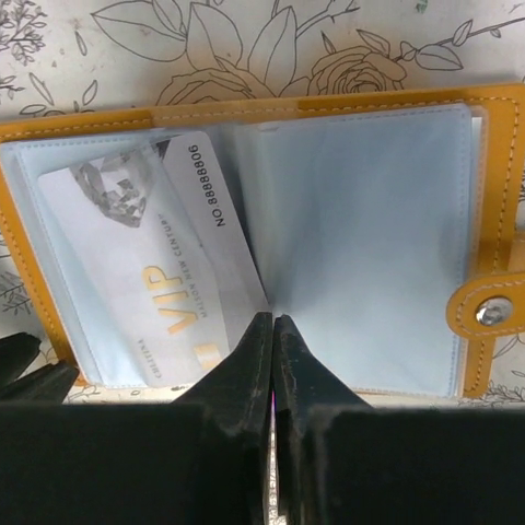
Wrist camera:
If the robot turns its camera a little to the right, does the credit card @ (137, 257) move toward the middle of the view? No
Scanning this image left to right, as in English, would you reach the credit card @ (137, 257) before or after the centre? Before
